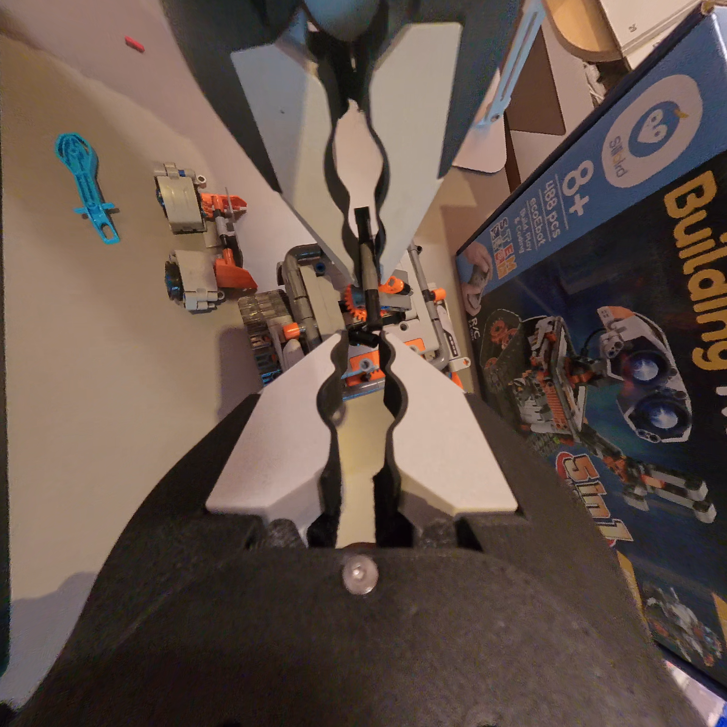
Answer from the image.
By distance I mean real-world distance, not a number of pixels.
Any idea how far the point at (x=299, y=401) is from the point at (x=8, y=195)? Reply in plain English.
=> Straight-line distance, the point at (x=299, y=401) to the point at (x=8, y=195): 13.5 in.
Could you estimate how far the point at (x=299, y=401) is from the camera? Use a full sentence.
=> The point at (x=299, y=401) has a depth from the camera of 3.6 in.
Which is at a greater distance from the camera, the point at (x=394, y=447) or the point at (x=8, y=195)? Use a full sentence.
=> Seen from the camera, of the point at (x=394, y=447) and the point at (x=8, y=195) the further one is the point at (x=8, y=195).
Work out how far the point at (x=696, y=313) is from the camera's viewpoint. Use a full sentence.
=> From the lens, the point at (x=696, y=313) is about 5.7 in away.
